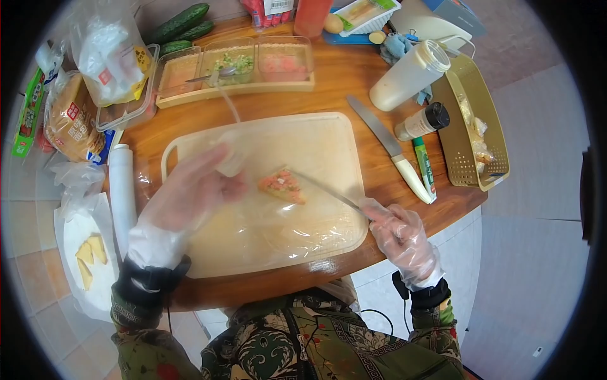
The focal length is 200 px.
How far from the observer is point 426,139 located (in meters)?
0.35

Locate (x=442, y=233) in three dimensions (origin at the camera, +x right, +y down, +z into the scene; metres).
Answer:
(1.144, 0.301, 1.221)

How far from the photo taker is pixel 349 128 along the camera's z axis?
0.32 meters

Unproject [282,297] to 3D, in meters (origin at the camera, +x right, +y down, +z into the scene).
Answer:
(-0.030, 0.190, 0.328)

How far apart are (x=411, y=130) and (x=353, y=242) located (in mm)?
221

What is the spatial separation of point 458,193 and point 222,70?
57.6 cm

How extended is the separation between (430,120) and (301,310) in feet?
1.18

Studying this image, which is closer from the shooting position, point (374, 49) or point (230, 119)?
point (230, 119)

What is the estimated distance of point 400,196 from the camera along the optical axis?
0.34 meters

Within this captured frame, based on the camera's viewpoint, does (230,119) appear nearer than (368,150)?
Yes

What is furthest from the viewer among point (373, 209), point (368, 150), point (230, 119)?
point (368, 150)

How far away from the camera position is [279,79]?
28.4cm

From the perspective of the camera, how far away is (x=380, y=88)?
0.28 m

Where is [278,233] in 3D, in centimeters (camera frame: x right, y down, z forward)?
(-3.1, 5.8, 29.7)

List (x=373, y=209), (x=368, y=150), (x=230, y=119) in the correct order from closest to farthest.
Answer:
(x=373, y=209) → (x=230, y=119) → (x=368, y=150)

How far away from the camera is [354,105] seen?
32.5cm

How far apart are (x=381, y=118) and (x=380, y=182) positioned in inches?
5.04

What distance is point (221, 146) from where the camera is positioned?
19.1 centimetres

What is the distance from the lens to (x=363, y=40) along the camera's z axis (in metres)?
0.31

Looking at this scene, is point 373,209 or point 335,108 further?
point 335,108

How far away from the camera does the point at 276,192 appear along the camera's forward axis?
0.28m

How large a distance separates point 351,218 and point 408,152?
0.605 feet

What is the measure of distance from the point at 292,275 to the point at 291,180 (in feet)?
0.52
